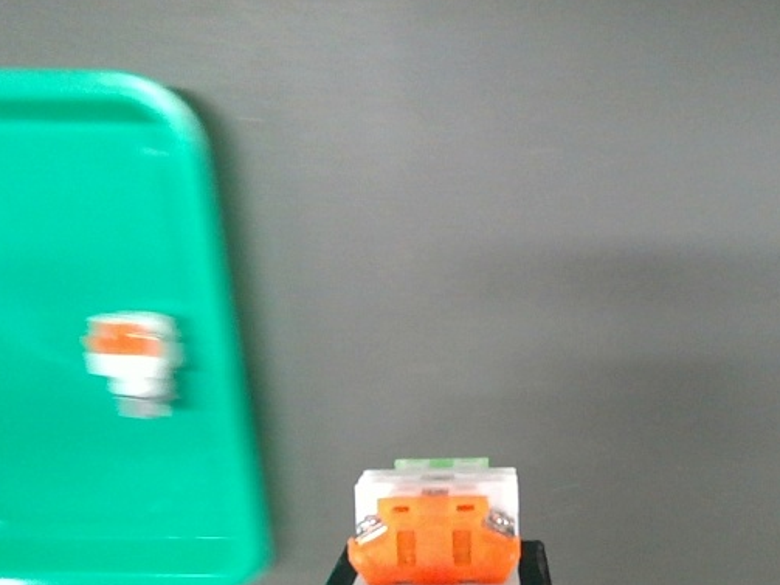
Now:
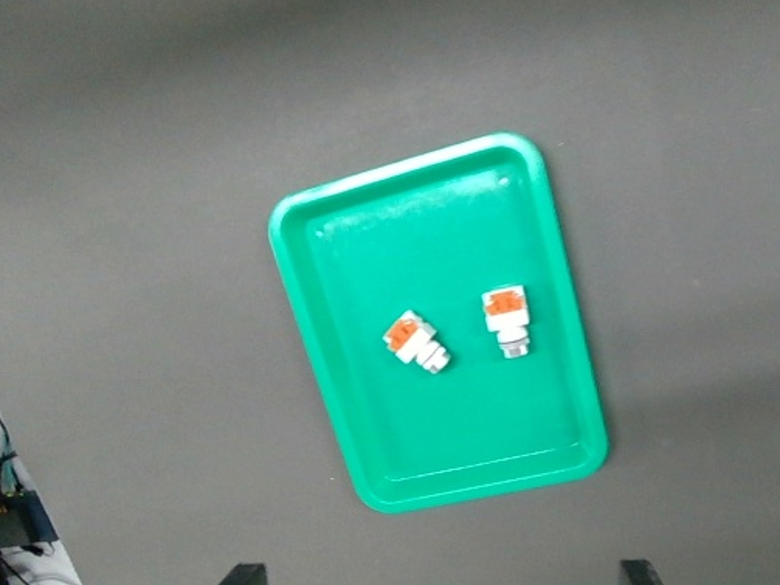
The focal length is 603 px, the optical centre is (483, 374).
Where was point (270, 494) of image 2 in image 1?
out of view
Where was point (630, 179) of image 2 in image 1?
[346, 201]
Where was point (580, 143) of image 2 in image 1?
[278, 127]
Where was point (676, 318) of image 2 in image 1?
[386, 410]
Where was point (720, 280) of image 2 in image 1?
[452, 373]
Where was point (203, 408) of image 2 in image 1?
out of view
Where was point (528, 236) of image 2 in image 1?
[184, 246]
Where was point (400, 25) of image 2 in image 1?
out of view
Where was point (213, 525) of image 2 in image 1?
out of view
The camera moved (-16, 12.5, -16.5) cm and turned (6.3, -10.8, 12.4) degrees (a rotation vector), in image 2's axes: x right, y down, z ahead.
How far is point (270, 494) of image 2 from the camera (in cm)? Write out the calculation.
In image 1: out of view, so can't triangulate
Estimated depth ≈ 67.6 cm
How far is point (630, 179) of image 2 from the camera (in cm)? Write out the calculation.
In image 1: (346, 201)
Lens distortion: small
Corrected for the turn = (346, 201) rotated by (-6.3, 10.8, -12.4) degrees = (438, 294)
Shift in x = 438 - 630 = -192 px
Pixels from centre = 438 - 483 = -45 px
Depth = (focal length × move right - pixels from centre × move ahead) / shift = (603 × (-16) - (-45) × (-16.5)) / (-192) = (-9648 - 742.5) / (-192) = -10390.5 / (-192) = 54.1 cm
